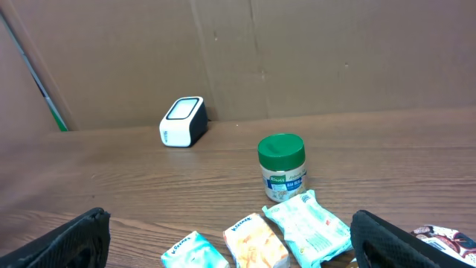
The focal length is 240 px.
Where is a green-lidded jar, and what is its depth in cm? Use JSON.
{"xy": [281, 153], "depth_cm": 32.0}
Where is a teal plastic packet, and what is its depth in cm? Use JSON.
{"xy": [316, 233], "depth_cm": 26.5}
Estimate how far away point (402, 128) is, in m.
0.466
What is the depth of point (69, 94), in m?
0.881
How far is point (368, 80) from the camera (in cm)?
53.0
